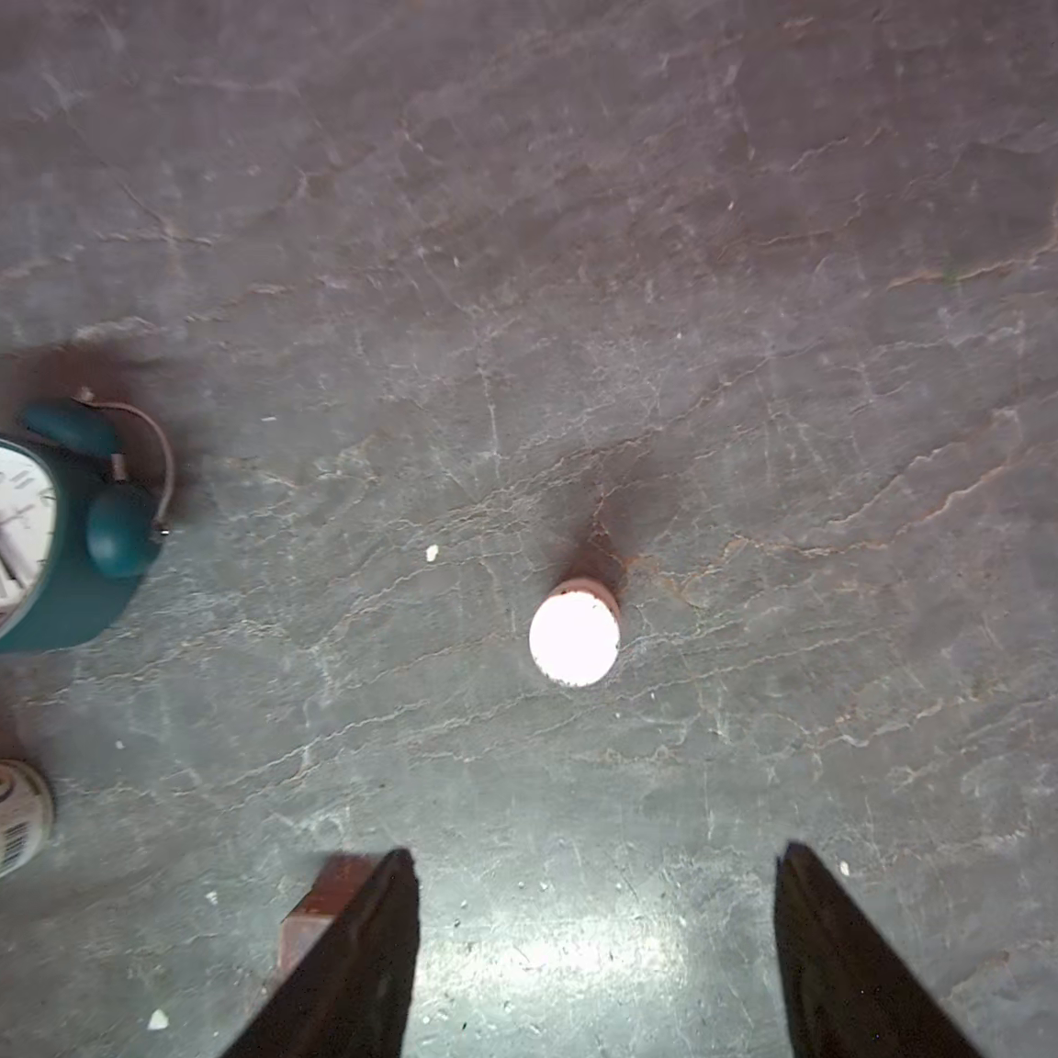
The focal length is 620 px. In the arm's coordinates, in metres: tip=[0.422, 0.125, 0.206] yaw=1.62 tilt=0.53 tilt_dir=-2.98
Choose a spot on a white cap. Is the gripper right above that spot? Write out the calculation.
White cap: at (572, 636)
Going straight down, the gripper lands at: (610, 677)
Error right in the image: about -0.011 m
Error up in the image: about 0.025 m
Image right, in the arm's axes = (cos(yaw), sin(yaw)) = (cos(1.62), sin(1.62)) = (-0.049, 0.999)
Image up, in the arm's axes = (-sin(yaw), cos(yaw)) = (-0.999, -0.049)
Move = error right * image right + error up * image up = -0.011 * (-0.049, 0.999) + 0.025 * (-0.999, -0.049) = (-0.024, -0.012) m
Goal = tip + move = (0.422, 0.125) + (-0.024, -0.012) = (0.398, 0.113) m
Length of the move = sqrt((-0.024)^2 + (-0.012)^2) = 0.027 m
Lined up (within 0.02 m)? 0.027 >= 0.02, so no
